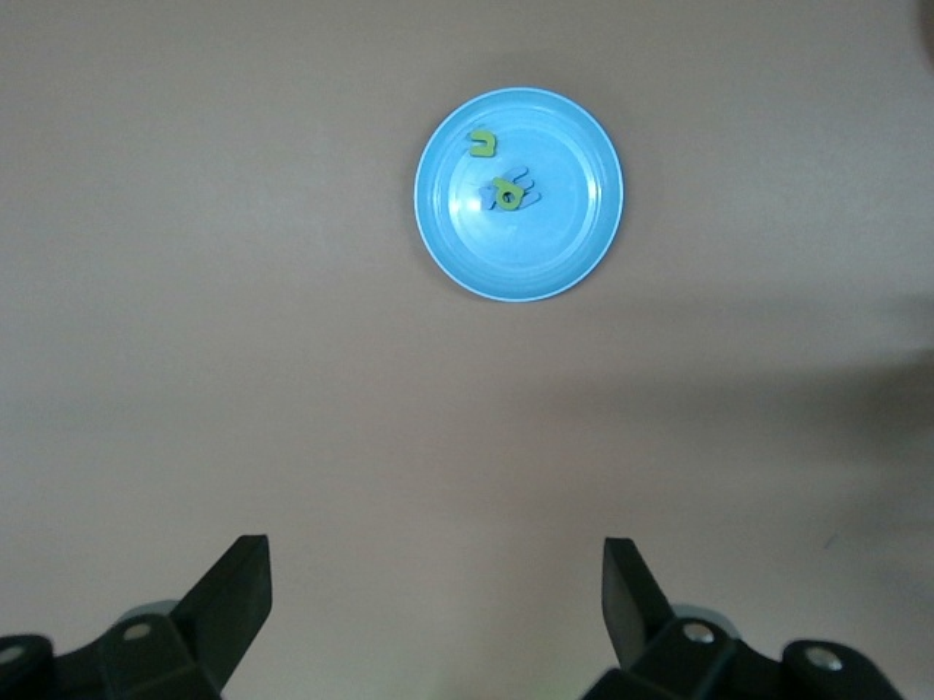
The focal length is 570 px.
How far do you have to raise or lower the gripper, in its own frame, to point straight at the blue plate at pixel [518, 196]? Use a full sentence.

The up/down move of the end effector in its own frame that lines it up with the blue plate at pixel [518, 196] is 18.3cm up.

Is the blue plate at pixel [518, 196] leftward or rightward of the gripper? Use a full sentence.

To reach the blue plate at pixel [518, 196], the hand has to go right.

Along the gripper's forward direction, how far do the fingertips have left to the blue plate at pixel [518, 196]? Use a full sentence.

Moving straight along its axis, the tool tip reaches the level of the blue plate at pixel [518, 196] after 40.1cm.

